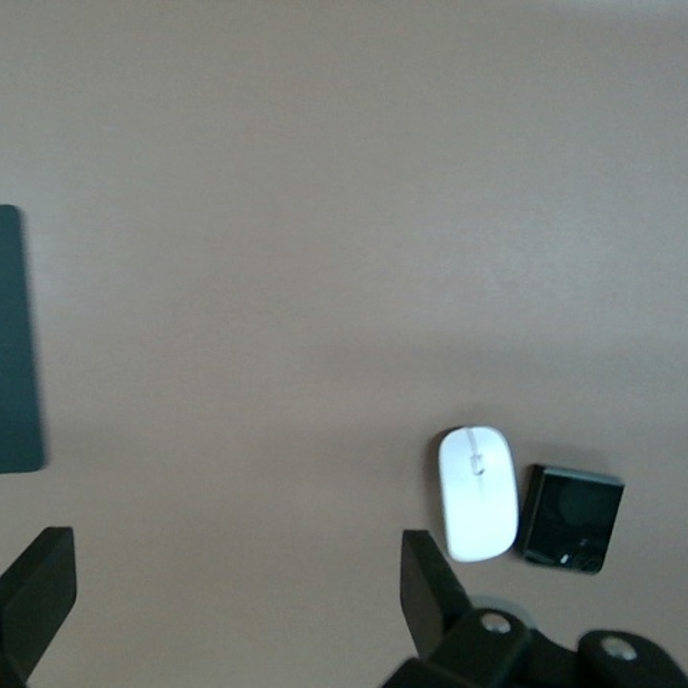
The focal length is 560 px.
Q1. Which is nearer the fingertip pads, the phone or the mouse?
A1. mouse

